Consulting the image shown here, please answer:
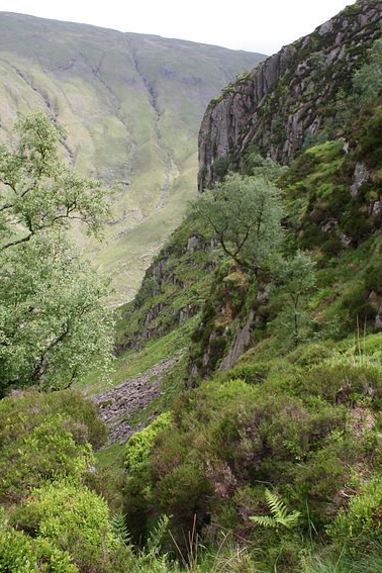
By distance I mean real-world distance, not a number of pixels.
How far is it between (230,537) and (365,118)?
26.7 metres

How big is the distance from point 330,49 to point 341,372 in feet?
309

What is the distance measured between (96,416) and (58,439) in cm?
189

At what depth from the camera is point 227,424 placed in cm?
828

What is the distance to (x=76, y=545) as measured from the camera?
18.1 ft

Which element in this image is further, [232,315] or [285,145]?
[285,145]

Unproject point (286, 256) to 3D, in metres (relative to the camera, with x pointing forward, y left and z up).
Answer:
(23.74, -6.93, 2.19)

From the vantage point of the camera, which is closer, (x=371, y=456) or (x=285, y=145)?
(x=371, y=456)

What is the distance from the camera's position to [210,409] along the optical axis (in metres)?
9.99

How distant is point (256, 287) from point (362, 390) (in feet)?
54.1

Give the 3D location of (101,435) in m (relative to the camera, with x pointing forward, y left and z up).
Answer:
(9.48, 2.63, -4.38)

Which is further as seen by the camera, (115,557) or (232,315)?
(232,315)

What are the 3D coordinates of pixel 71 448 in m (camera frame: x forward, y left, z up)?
(7.94, 2.96, -4.00)

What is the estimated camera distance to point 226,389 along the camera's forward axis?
11.0 meters

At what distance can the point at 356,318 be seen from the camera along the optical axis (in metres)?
14.4

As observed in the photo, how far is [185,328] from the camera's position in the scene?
51.3 m

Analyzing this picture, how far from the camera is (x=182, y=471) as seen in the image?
791cm

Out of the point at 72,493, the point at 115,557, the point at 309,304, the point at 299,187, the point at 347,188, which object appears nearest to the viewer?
the point at 115,557

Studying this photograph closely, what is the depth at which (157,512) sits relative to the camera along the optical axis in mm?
9392

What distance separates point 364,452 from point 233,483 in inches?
112

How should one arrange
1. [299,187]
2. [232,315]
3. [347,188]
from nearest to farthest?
[347,188] < [232,315] < [299,187]

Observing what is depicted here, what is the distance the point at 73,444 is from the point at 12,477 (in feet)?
5.11

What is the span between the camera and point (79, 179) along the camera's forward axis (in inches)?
672
